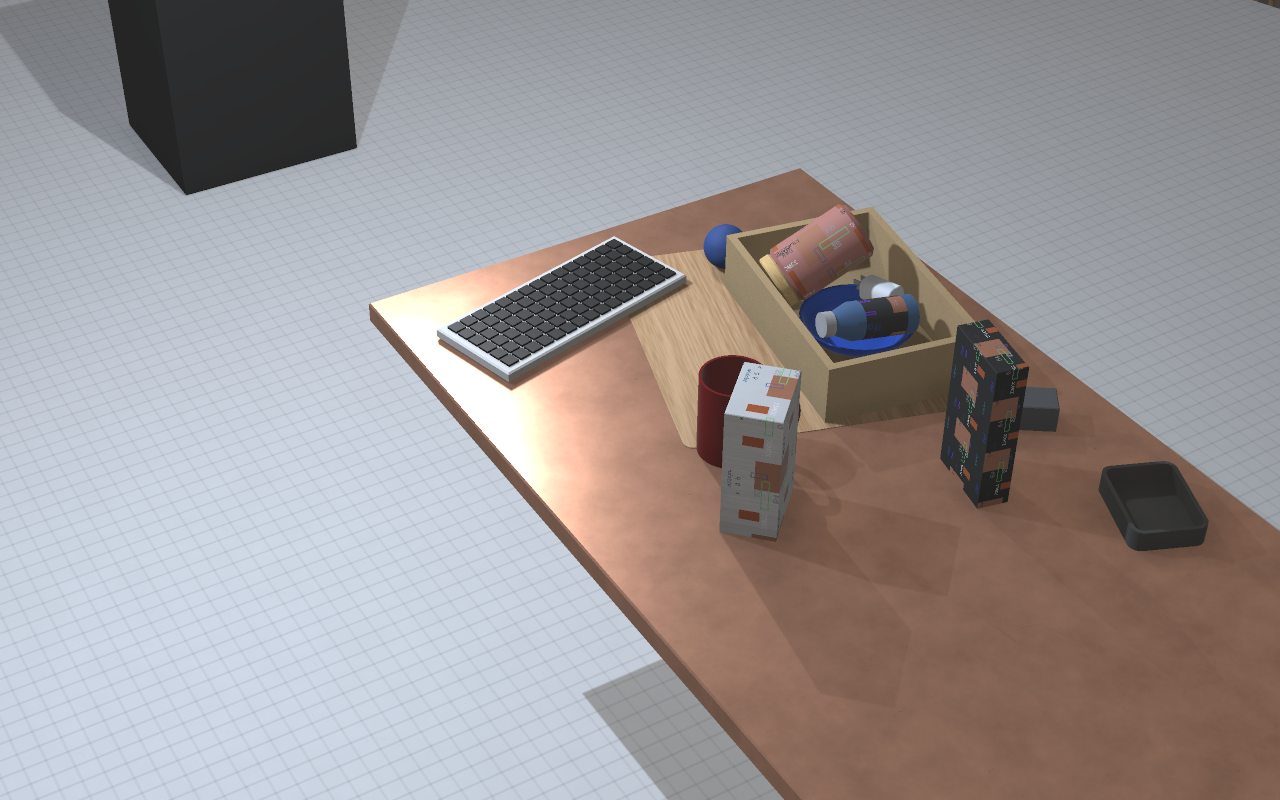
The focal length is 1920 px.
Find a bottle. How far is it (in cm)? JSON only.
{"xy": [870, 318], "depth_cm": 222.8}
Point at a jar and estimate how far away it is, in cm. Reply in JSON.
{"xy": [817, 254], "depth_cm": 228.6}
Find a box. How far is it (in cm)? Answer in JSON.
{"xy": [759, 451], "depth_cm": 196.2}
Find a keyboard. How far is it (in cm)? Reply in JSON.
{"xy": [560, 308], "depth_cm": 234.4}
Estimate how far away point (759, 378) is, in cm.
199.3
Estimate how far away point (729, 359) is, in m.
2.126
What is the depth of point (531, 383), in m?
2.251
